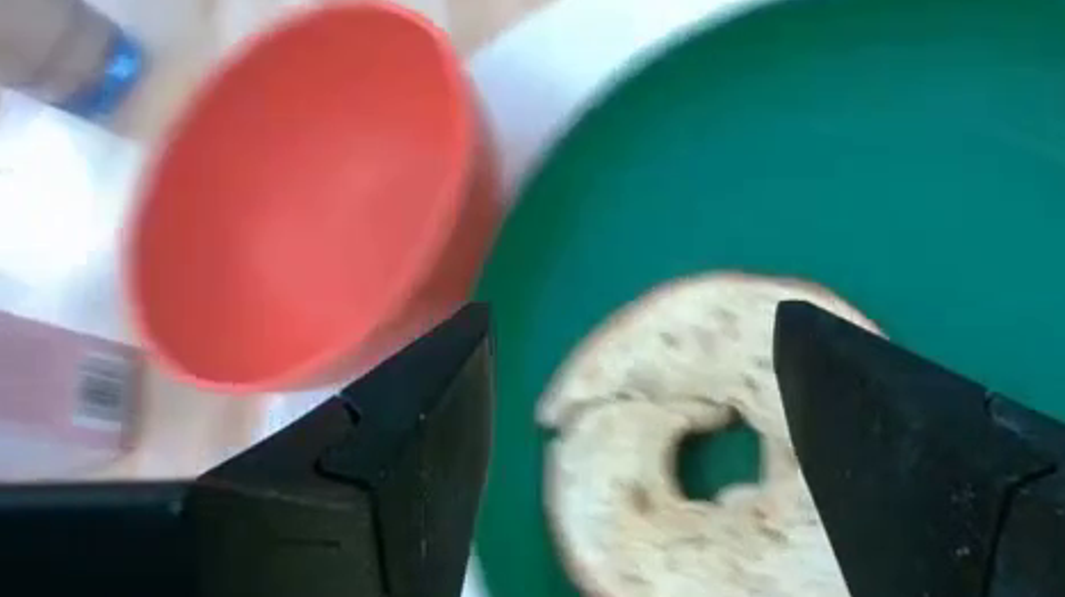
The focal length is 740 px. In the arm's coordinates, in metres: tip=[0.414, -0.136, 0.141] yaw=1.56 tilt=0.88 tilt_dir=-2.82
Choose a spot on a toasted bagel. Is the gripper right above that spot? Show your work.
Toasted bagel: pixel (710, 452)
Going straight down, the gripper lands at: (759, 454)
Error right in the image ≈ -0.015 m
Error up in the image ≈ 0.002 m
Image right, in the arm's axes = (cos(yaw), sin(yaw)) = (cos(1.56), sin(1.56)) = (0.011, 1.000)
Image up, in the arm's axes = (-sin(yaw), cos(yaw)) = (-1.000, 0.011)
Move = error right * image right + error up * image up = -0.015 * (0.011, 1.000) + 0.002 * (-1.000, 0.011) = (-0.002, -0.015) m
Goal = tip + move = (0.414, -0.136) + (-0.002, -0.015) = (0.412, -0.151) m
Length of the move = sqrt((-0.002)^2 + (-0.015)^2) = 0.015 m
Lined up (within 0.02 m)? 0.015 < 0.02, so yes
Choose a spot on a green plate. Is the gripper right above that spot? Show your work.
Green plate: pixel (1018, 181)
Going straight down, the gripper lands at: (759, 454)
Error right in the image ≈ 0.085 m
Error up in the image ≈ 0.077 m
Image right, in the arm's axes = (cos(yaw), sin(yaw)) = (cos(1.56), sin(1.56)) = (0.011, 1.000)
Image up, in the arm's axes = (-sin(yaw), cos(yaw)) = (-1.000, 0.011)
Move = error right * image right + error up * image up = 0.085 * (0.011, 1.000) + 0.077 * (-1.000, 0.011) = (-0.076, 0.086) m
Goal = tip + move = (0.414, -0.136) + (-0.076, 0.086) = (0.338, -0.050) m
Length of the move = sqrt((-0.076)^2 + 0.086^2) = 0.115 m
Lined up (within 0.02 m)? 0.115 >= 0.02, so no
